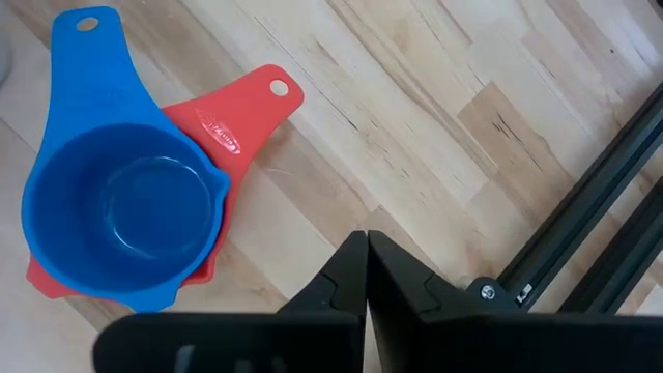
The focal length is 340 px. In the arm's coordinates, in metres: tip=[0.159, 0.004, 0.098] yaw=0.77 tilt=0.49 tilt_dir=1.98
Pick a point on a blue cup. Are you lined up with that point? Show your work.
Blue cup: pixel (125, 192)
Going straight down, the gripper lands at: (320, 233)
Error right in the image ≈ -0.112 m
Error up in the image ≈ 0.024 m
Image right, in the arm's axes = (cos(yaw), sin(yaw)) = (cos(0.77), sin(0.77)) = (0.718, 0.696)
Image up, in the arm's axes = (-sin(yaw), cos(yaw)) = (-0.696, 0.718)
Move = error right × image right + error up × image up = -0.112 × (0.718, 0.696) + 0.024 × (-0.696, 0.718) = (-0.097, -0.061) m
Target = tip + move = (0.159, 0.004) + (-0.097, -0.061) = (0.062, -0.057) m
Distance to move = √((-0.097)² + (-0.061)²) = 0.115 m
Lined up (within 0.02 m)? 0.115 ≥ 0.02, so no
